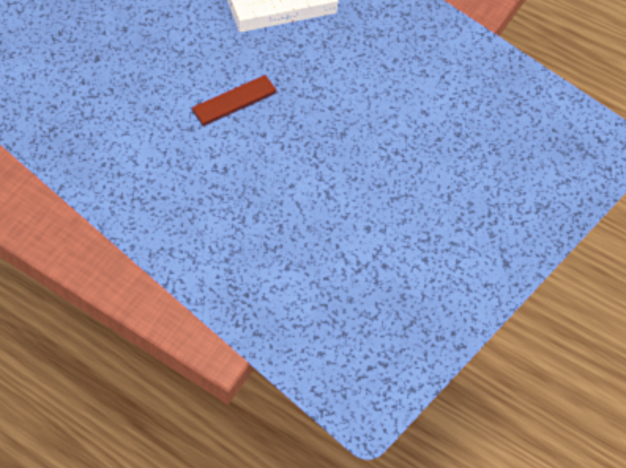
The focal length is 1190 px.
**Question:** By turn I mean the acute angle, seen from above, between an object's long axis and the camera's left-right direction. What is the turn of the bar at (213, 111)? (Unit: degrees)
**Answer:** 32 deg.

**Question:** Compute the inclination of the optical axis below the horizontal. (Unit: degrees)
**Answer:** 58 deg.

